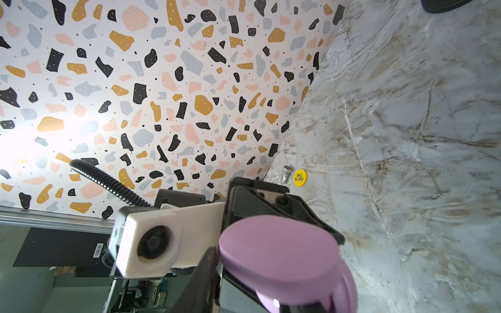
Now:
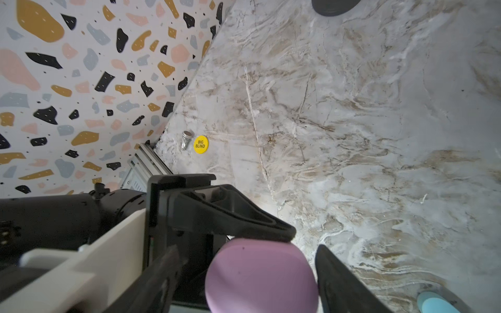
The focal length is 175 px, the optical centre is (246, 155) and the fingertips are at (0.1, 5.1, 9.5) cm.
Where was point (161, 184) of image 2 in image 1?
[234, 182]
